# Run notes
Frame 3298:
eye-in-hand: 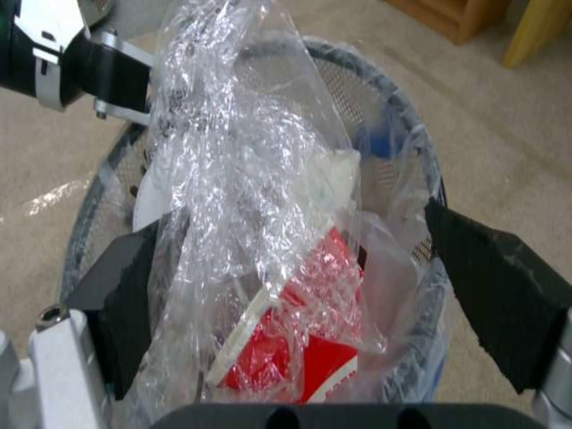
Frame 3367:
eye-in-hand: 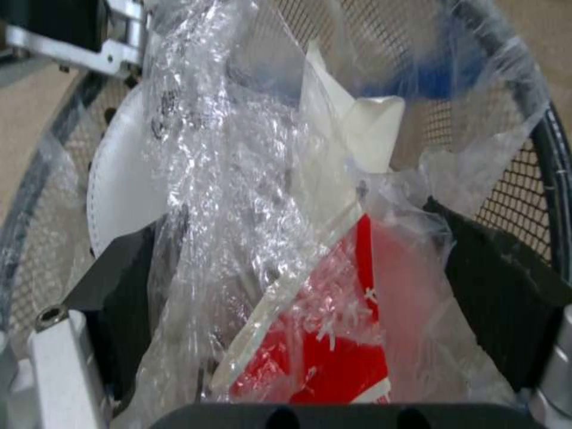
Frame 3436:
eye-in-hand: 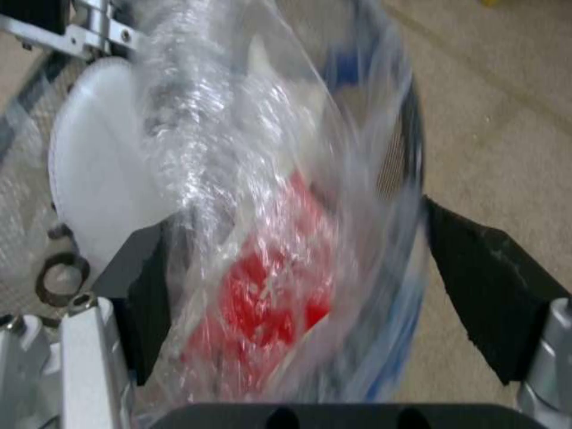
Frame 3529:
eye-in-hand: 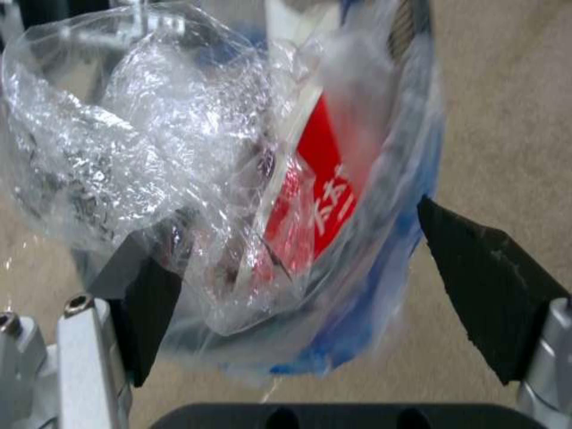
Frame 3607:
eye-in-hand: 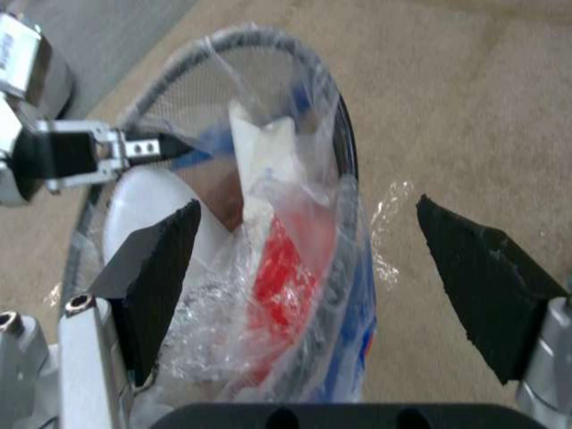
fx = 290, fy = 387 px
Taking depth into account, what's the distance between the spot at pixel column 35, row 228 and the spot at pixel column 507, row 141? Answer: approximately 1.278 m
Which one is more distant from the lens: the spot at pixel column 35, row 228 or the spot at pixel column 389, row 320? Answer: the spot at pixel column 35, row 228
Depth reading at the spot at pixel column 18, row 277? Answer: approximately 0.825 m
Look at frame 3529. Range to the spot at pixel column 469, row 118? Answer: approximately 0.572 m
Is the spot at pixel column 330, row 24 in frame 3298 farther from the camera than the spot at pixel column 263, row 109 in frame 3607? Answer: yes
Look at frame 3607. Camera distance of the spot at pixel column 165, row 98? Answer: approximately 0.256 m
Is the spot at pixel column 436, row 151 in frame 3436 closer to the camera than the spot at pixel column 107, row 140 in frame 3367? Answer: no
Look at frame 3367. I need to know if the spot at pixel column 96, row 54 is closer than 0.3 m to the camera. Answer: yes
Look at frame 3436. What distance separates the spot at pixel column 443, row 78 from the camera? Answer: approximately 0.759 m
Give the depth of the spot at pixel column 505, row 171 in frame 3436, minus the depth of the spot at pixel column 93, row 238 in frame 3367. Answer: 0.472 m
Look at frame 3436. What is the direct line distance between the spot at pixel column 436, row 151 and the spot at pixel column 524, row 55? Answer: approximately 0.442 m
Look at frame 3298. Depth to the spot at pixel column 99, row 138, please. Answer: approximately 0.806 m
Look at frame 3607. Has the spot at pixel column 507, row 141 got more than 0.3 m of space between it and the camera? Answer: yes
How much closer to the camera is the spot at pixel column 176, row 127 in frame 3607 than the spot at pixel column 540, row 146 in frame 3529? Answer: 0.250 m
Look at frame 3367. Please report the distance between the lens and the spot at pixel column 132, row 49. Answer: approximately 0.150 m
